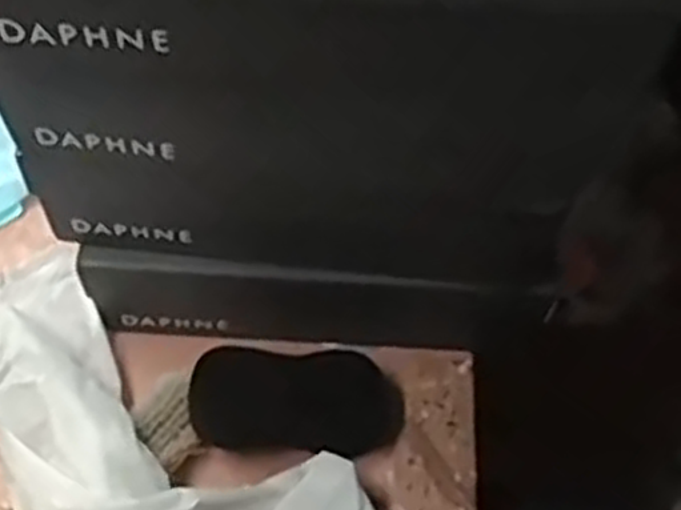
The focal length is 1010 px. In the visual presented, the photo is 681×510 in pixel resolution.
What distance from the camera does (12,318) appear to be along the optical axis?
0.612 meters

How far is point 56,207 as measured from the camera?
599 mm

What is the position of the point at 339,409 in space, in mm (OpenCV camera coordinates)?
(-2, 103, 653)

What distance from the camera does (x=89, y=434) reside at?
59.4 cm

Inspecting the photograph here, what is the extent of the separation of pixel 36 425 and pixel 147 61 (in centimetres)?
25.8

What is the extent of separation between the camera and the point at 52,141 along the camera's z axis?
1.738ft

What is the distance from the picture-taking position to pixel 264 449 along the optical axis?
2.113 feet

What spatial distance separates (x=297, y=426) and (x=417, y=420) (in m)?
0.085

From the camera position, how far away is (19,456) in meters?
0.591

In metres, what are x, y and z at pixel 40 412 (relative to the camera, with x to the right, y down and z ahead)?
(-0.184, 0.097, 0.601)

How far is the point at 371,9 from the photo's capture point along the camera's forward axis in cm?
41.9

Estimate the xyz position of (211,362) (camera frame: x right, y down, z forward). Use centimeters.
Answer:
(-8.3, 7.0, 63.2)

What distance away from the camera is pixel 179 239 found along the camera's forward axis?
612 mm

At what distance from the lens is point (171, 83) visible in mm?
469
